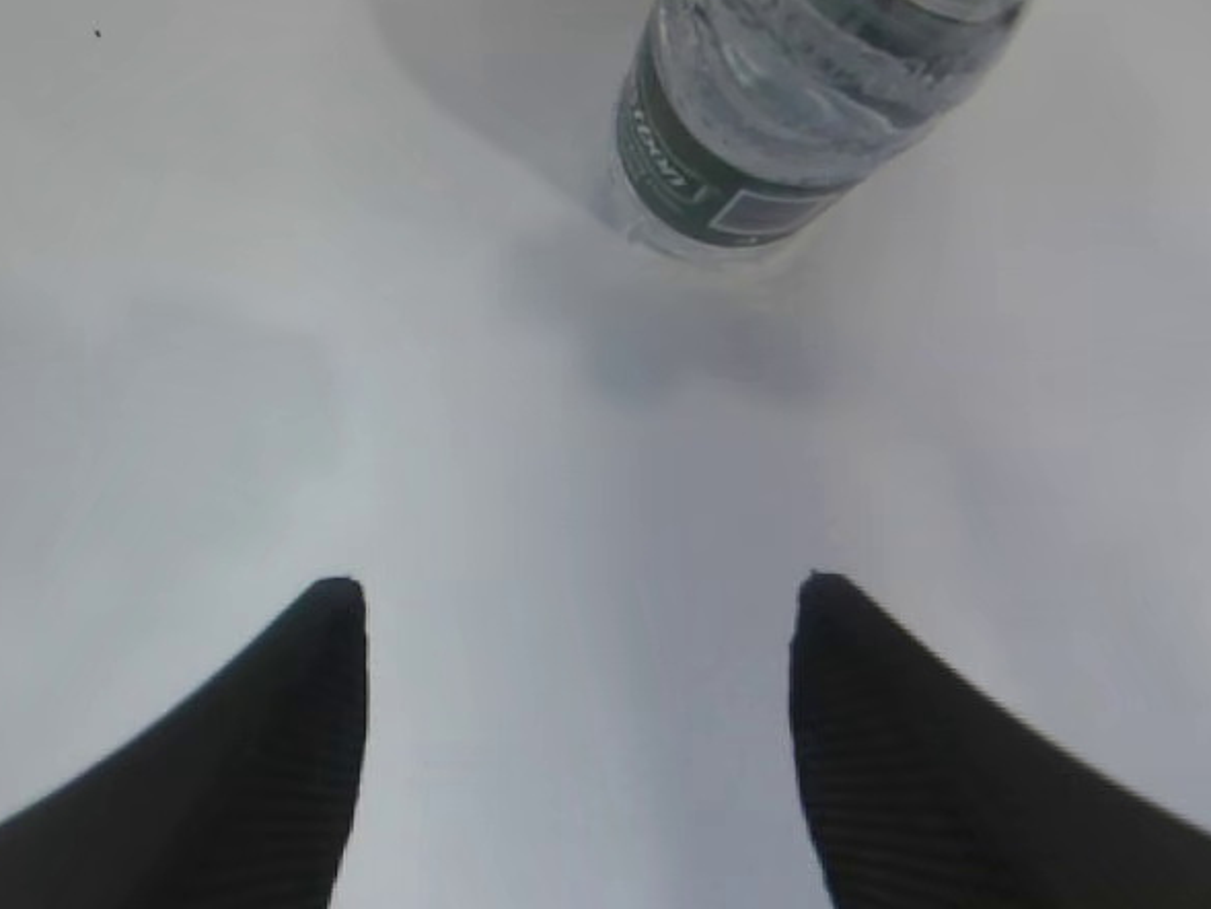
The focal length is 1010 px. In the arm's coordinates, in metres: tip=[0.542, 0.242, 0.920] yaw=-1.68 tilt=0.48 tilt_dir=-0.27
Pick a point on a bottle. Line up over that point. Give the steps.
Bottle: at (804, 46)
Where the gripper would land: (526, 563)
Offset right in the image ≈ 0.035 m
Offset up in the image ≈ 0.086 m
Image right, in the arm's axes = (cos(yaw), sin(yaw)) = (cos(-1.68), sin(-1.68)) = (-0.109, -0.994)
Image up, in the arm's axes = (-sin(yaw), cos(yaw)) = (0.994, -0.109)
Move = offset right × image right + offset up × image up = 0.035 × (-0.109, -0.994) + 0.086 × (0.994, -0.109) = (0.082, -0.044) m
Goal = tip + move = (0.542, 0.242) + (0.082, -0.044) = (0.624, 0.198) m
Distance to move = √(0.082² + (-0.044)²) = 0.093 m
Lined up to begin with (within 0.02 m)? 0.093 ≥ 0.02, so no
